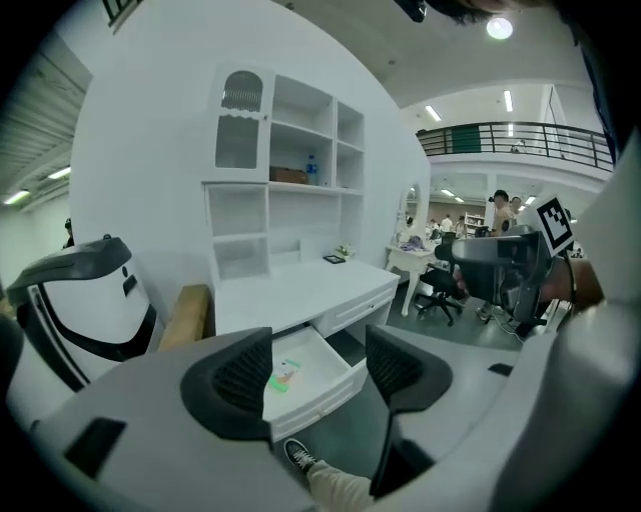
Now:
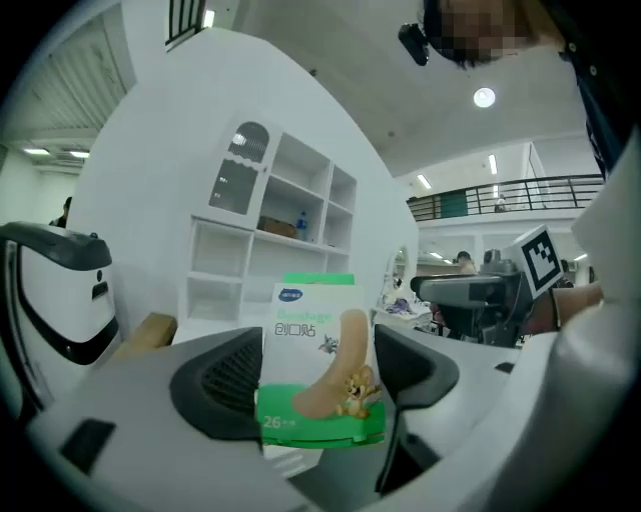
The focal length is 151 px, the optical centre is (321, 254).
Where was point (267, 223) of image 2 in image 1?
[279, 173]
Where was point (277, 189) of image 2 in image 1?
[282, 135]
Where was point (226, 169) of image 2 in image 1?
[225, 125]
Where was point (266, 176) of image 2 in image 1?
[268, 124]
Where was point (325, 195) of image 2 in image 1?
[332, 135]
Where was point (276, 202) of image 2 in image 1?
[282, 149]
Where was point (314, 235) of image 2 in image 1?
[327, 178]
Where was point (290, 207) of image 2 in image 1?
[297, 152]
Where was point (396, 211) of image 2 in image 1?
[406, 146]
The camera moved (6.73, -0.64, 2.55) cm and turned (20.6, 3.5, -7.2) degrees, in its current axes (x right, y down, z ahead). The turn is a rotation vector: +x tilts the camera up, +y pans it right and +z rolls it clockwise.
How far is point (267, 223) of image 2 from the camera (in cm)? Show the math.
Same point in image 1: (279, 173)
Lens distortion: too large to triangulate
Depth by eye ≈ 86.7 cm
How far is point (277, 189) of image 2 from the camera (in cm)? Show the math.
Same point in image 1: (282, 135)
Lens distortion: too large to triangulate
Depth by eye ≈ 94.8 cm
